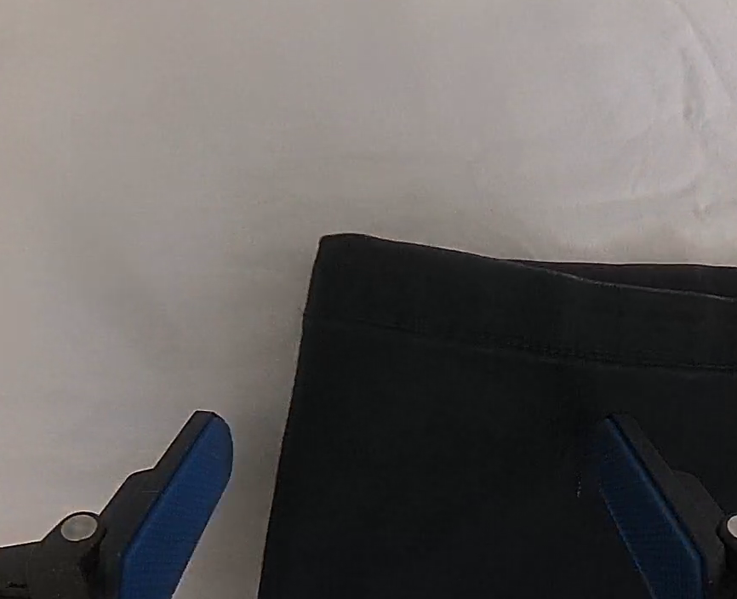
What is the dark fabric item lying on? The dark fabric item is lying on a pale, plain cloth surface.
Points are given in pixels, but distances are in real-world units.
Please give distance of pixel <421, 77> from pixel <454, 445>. 116mm
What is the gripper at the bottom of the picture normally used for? It is normally used for grasping and picking up objects.
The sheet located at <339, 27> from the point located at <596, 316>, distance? 131mm
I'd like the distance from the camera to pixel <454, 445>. 132mm
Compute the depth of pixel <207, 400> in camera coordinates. 153mm
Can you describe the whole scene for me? A dark piece of fabric with a stitched band along its top edge lies on a pale, slightly wrinkled cloth surface. Two gripper fingers with blue pads reach in from the bottom left and bottom right.
